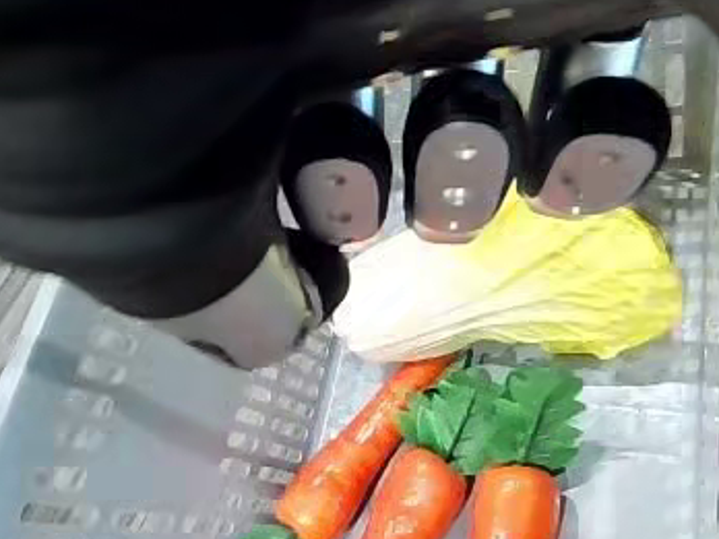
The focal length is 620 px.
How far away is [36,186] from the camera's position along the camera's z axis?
5.8 cm

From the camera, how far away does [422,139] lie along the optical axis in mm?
93

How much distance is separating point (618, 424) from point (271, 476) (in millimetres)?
185

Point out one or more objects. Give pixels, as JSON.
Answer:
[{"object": "pale yellow cabbage", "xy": [558, 281]}]

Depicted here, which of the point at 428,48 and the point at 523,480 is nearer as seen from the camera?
the point at 428,48

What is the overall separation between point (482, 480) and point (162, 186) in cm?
27.6

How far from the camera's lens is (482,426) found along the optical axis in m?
0.31

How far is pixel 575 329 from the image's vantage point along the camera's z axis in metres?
0.31

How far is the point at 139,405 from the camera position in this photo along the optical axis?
0.865 ft

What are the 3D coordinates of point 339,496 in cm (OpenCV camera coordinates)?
(-1.1, 12.1, 33.3)

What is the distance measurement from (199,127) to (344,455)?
30.4 centimetres

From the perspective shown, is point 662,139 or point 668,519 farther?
point 668,519

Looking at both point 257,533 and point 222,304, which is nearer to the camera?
point 222,304

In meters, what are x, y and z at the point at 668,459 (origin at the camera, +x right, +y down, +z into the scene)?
(0.149, 0.092, 0.309)

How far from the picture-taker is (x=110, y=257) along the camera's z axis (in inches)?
2.68

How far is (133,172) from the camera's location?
2.36 inches

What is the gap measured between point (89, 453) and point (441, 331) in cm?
17.3

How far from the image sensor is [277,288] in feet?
0.31
